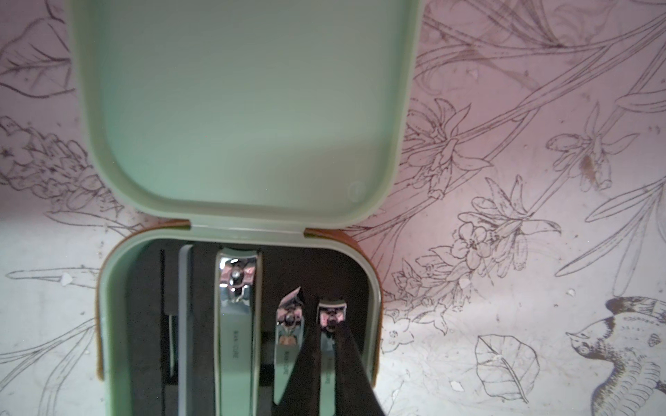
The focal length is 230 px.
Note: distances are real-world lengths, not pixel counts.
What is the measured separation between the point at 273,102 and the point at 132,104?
5.0 cm

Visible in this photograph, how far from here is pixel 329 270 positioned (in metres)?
0.098

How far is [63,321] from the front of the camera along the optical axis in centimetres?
10.7

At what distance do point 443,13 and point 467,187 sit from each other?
7.2 centimetres

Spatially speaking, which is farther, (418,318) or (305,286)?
(418,318)

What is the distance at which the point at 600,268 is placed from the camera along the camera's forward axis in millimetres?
122

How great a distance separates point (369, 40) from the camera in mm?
96

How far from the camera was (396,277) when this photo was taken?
0.115 metres

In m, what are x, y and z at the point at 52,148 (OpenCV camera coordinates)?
(-0.115, -0.021, 0.097)

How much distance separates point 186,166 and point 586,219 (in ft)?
0.618

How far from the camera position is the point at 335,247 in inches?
3.68

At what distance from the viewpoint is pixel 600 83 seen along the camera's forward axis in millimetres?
109

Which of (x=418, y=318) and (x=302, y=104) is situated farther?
(x=418, y=318)

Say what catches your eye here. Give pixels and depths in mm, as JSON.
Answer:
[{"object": "small clipper", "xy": [332, 316], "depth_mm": 98}, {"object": "mid clipper", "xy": [289, 324], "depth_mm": 99}, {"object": "file", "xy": [185, 324], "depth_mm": 96}]

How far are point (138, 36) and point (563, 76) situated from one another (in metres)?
0.178

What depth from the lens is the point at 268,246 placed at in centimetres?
9.4

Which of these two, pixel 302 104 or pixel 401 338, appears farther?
pixel 401 338

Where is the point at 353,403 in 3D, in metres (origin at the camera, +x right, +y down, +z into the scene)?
(0.007, 0.049, 0.061)
